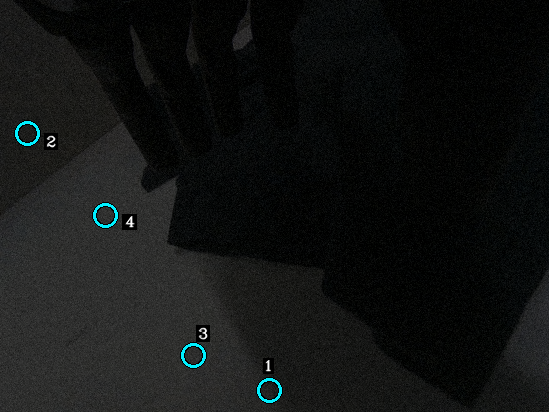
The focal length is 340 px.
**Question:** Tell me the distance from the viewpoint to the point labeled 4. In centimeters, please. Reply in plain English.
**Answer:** The z-distance from the camera to the point labeled 4 is 36.3 centimeters.

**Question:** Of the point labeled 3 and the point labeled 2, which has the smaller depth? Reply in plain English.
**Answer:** Comparing the point labeled 3 with the point labeled 2, the nearer to the camera is the point labeled 3.

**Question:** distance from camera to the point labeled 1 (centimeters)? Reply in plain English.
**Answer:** In this image, the depth of the point labeled 1 is roughly 15.3 centimeters.

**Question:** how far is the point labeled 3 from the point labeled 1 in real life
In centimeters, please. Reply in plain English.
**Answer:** Between the point labeled 1 and the point labeled 3, the distance is 5.2 centimeters.

